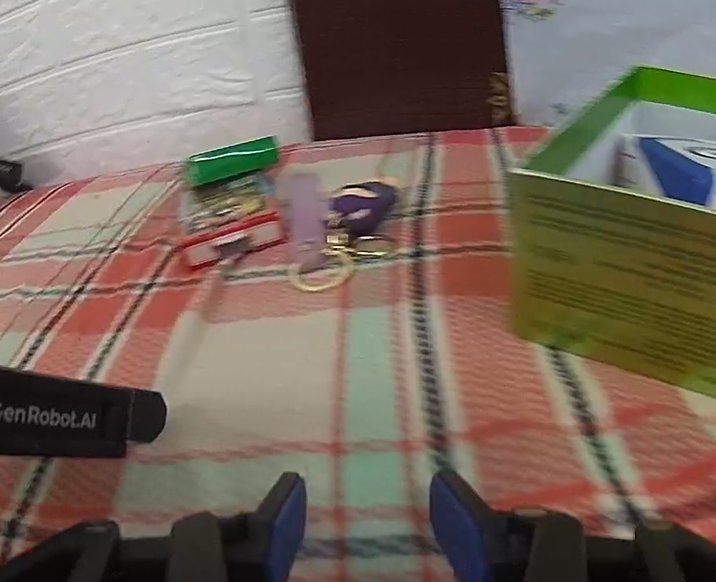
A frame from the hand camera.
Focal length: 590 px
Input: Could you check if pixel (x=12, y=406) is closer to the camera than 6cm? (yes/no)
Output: No.
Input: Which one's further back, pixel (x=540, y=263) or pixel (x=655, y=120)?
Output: Pixel (x=655, y=120), I'd say.
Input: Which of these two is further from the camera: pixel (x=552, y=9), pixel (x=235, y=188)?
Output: Pixel (x=552, y=9), I'd say.
